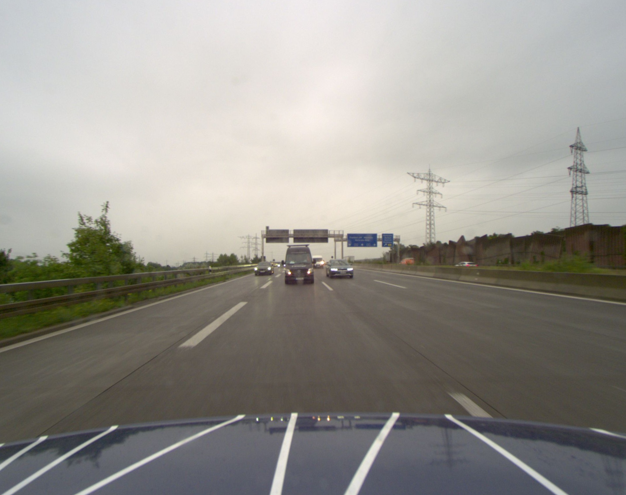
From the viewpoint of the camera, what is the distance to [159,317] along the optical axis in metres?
9.08

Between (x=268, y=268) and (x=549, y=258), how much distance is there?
116 ft

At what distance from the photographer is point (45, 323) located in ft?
22.8

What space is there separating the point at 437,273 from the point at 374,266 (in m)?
18.3

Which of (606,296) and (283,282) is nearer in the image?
(606,296)

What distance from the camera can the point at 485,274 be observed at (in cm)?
1728

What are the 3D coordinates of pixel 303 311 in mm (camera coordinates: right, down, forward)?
(-375, 2111, 9776)

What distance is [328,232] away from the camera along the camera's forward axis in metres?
79.0

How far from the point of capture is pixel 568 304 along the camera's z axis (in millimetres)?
10471

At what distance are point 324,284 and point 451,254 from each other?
5070 centimetres

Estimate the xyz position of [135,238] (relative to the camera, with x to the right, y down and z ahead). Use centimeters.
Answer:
(-1313, -67, 2125)

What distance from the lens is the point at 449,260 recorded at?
64.0m

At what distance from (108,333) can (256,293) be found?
8.32 metres

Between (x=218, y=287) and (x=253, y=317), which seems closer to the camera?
(x=253, y=317)

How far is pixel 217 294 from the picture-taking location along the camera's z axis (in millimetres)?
14968

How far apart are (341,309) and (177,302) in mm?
7259

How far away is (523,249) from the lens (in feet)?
146

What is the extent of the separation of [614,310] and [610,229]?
104ft

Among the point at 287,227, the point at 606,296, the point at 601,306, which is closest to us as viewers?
the point at 601,306

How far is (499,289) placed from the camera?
15.3 metres

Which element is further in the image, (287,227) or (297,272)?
(287,227)

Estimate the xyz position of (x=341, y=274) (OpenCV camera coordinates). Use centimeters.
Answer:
(243, 249, 2717)

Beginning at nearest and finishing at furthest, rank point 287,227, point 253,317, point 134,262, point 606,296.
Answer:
point 253,317 → point 606,296 → point 134,262 → point 287,227
